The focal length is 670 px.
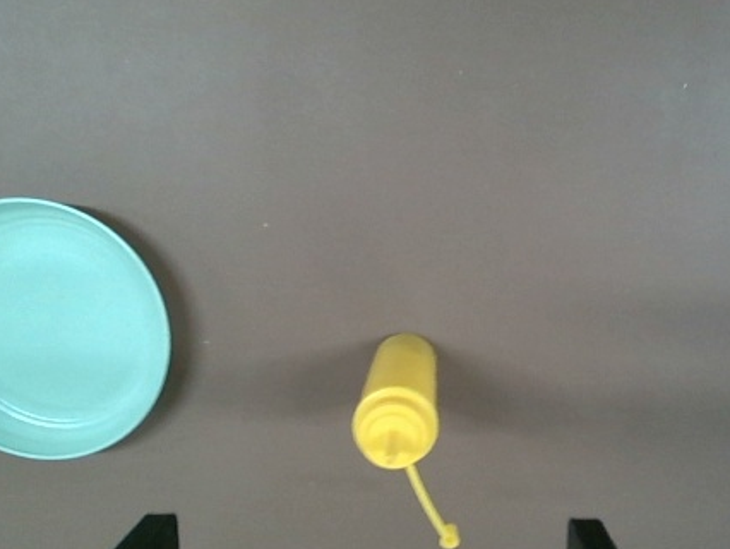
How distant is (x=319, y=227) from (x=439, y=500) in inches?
9.28

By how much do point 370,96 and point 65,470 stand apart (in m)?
0.384

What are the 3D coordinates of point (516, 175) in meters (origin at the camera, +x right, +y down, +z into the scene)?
(0.110, -0.071, 0.474)

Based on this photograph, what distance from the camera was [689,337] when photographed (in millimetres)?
480

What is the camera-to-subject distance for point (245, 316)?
0.513 metres

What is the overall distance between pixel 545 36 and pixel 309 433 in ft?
1.126

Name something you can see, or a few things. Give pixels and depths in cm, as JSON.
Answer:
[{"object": "mustard bottle", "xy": [398, 405], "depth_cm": 36.2}]

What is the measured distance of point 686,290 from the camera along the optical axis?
475 mm

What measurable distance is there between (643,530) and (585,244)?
23.9 cm

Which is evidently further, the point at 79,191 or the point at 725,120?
the point at 79,191

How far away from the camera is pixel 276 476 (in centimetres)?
53.4

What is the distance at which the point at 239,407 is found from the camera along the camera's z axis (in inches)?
20.73

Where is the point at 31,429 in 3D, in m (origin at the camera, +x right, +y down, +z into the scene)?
(-0.258, 0.121, 0.533)

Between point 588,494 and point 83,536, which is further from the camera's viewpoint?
point 83,536

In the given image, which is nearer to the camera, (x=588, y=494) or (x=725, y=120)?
(x=725, y=120)

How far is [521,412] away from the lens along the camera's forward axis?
19.81 inches

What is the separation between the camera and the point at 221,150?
0.494 meters

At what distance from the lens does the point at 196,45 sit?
1.588ft
